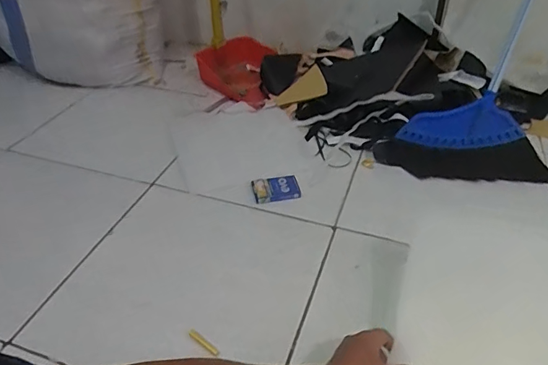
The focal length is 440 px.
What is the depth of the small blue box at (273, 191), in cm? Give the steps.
Endpoints: (253, 192), (299, 186)
True size ≈ 9.7 cm
Size in the image = √((299 − 253)² + (192 − 186)²) = 46 px
Distance from the camera = focal length × true size ÷ size in the image = 440 × 9.7 ÷ 46 = 92.8 cm
